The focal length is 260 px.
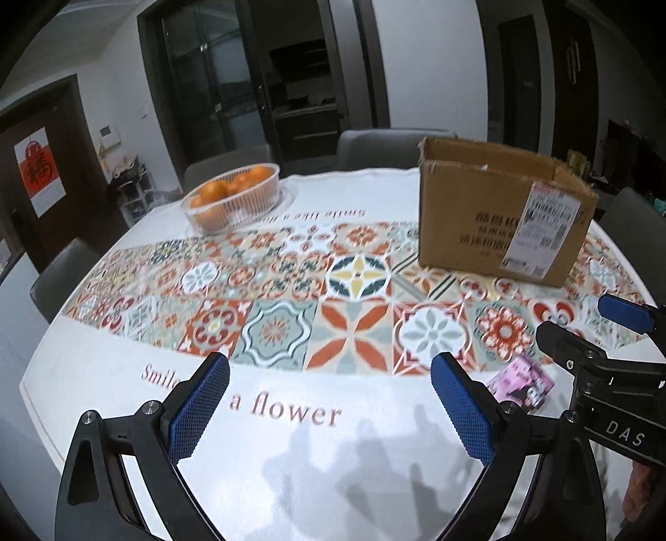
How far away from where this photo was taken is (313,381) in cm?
24.3

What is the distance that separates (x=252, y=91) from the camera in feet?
4.104

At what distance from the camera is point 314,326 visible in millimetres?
297

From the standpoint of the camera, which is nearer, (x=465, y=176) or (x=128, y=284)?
(x=465, y=176)

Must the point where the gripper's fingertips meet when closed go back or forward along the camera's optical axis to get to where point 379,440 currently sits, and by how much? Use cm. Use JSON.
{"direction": "forward", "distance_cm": 5.9}

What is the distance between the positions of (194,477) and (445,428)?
24.5cm

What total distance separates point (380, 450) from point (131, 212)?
236.9cm

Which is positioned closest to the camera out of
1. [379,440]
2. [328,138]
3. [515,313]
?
[379,440]

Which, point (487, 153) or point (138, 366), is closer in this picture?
point (138, 366)

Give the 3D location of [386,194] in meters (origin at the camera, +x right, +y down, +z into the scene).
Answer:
(0.122, -0.193, 0.528)

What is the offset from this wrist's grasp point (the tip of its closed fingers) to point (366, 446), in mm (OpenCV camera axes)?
(32, 106, 57)

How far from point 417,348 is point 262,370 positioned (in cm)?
16.7

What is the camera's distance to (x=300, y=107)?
2994mm

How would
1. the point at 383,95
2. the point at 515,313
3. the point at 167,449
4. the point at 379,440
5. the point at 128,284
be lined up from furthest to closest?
the point at 383,95 → the point at 128,284 → the point at 515,313 → the point at 379,440 → the point at 167,449

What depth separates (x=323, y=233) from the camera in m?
0.443

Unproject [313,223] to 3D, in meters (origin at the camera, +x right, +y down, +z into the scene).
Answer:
(-0.032, -0.114, 0.477)

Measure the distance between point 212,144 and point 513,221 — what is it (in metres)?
1.935

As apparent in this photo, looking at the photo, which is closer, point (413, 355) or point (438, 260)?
point (413, 355)

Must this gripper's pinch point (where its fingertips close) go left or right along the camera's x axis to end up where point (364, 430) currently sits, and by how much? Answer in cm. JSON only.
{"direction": "right", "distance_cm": 3.1}

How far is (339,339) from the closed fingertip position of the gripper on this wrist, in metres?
0.149

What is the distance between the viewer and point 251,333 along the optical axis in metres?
0.303

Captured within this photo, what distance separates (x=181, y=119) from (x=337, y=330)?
2034mm

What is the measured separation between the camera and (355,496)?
154 millimetres

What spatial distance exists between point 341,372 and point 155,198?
210.3 cm

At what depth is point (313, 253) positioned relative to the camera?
405 mm

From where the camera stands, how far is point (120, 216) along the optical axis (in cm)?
157.7

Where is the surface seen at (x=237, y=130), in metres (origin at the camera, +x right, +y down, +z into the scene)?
(-0.639, -1.055, 1.454)
